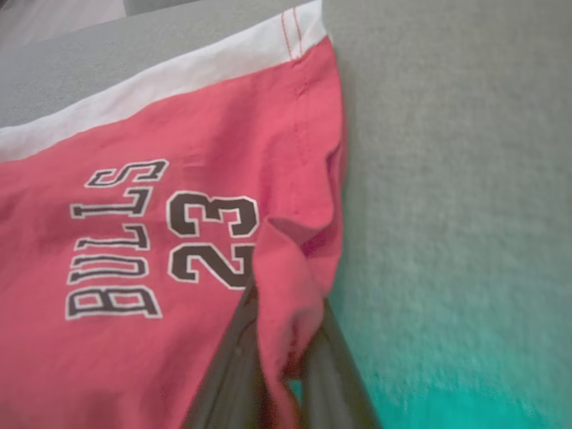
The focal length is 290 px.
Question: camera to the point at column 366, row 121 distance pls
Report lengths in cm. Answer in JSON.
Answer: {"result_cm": 12.1}

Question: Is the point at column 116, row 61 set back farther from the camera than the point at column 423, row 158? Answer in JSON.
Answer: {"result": true}

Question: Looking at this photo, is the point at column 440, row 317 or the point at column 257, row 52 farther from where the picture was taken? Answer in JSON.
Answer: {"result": "point at column 257, row 52"}

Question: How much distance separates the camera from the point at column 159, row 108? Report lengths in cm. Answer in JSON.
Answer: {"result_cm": 13.5}

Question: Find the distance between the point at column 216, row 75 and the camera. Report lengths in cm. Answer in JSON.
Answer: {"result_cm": 13.7}

